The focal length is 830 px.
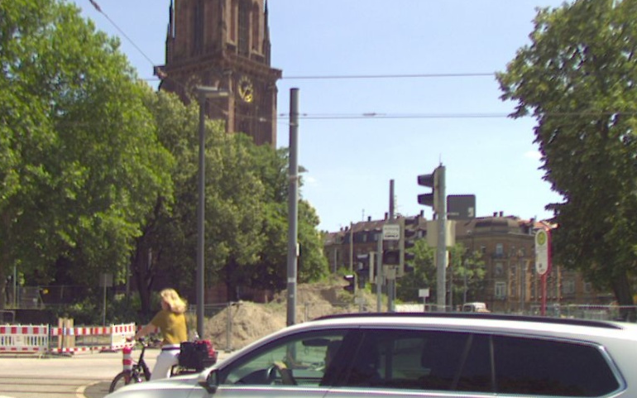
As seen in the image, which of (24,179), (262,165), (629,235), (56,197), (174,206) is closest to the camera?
(24,179)

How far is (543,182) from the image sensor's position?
162ft

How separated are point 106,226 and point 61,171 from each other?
3.49 meters

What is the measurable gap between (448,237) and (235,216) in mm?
41480

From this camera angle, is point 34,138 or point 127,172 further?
point 127,172

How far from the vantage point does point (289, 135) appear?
72.8ft

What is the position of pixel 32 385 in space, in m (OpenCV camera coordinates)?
(-6.04, 3.80, 16.59)

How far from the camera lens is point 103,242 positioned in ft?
149

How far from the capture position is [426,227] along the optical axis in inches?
477

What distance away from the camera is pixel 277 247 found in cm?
7734

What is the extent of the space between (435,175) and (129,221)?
3776 centimetres

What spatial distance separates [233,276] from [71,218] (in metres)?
38.2

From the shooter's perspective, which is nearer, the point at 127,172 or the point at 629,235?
the point at 127,172

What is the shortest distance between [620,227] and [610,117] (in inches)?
261

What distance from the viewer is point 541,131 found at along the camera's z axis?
158 feet

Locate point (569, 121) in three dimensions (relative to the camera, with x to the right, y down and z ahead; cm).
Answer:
(1220, -360, 4440)

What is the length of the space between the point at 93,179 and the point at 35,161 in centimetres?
466

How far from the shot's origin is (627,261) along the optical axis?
44.8m

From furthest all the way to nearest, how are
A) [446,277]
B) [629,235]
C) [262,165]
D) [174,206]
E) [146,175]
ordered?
[262,165]
[174,206]
[629,235]
[146,175]
[446,277]

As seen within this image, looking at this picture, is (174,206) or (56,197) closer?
(56,197)

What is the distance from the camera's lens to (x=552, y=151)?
47617 millimetres

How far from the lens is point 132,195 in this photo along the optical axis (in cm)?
4572

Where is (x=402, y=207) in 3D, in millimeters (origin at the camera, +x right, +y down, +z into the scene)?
(1874, 209, 19769)
